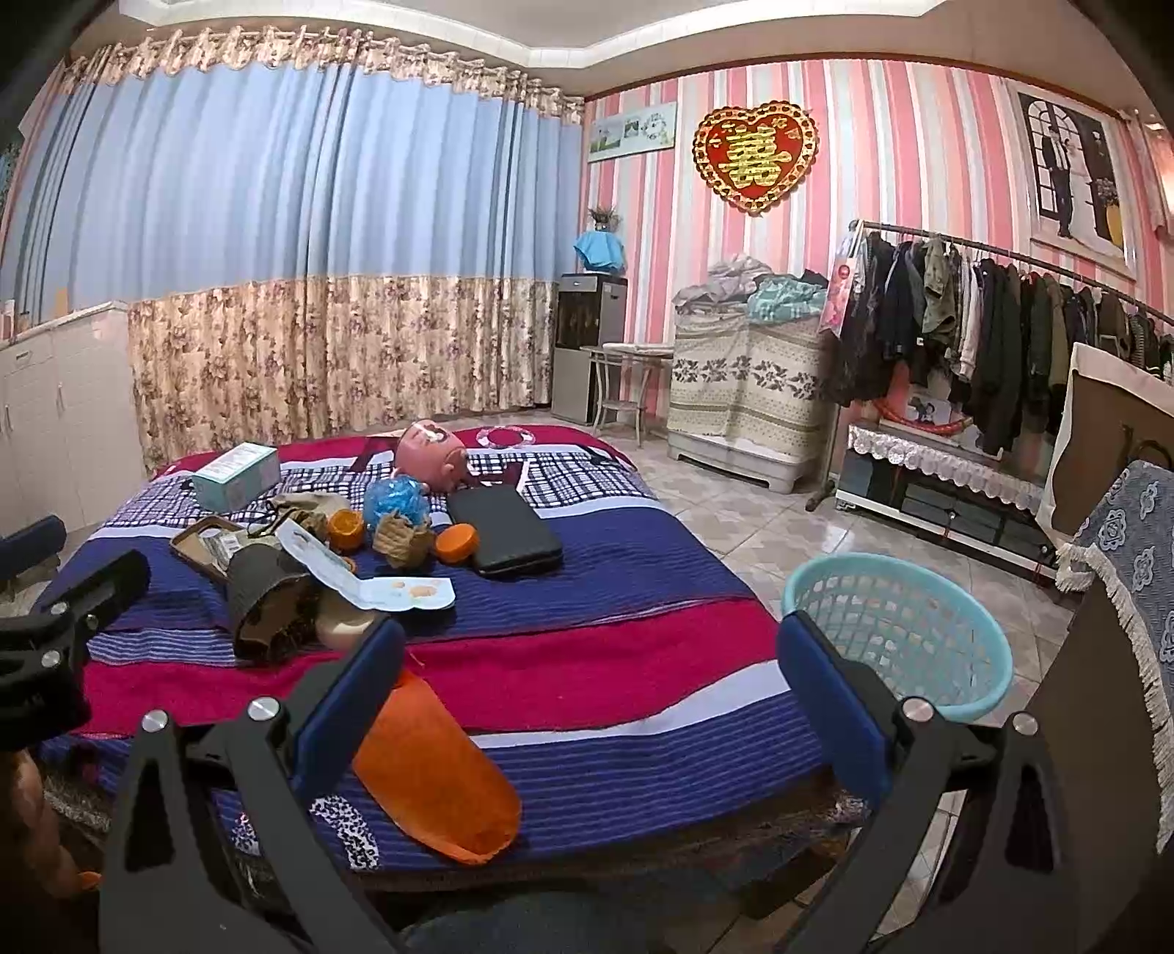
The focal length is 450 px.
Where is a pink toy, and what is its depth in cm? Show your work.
Position in the image: (430, 452)
Endpoints: (400, 437), (467, 481)
Apparent size = √((467 - 400)² + (481 - 437)²) = 80 px
Actual size ≈ 9.6 cm
Distance = focal length · actual size / apparent size = 450 · 9.6 / 80 = 54.0 cm
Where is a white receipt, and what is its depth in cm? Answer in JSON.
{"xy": [393, 594], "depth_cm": 30.5}
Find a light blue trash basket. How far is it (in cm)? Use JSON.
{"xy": [890, 614], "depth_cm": 42.6}
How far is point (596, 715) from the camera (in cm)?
24.4
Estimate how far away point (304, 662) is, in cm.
23.5
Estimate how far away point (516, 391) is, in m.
3.146
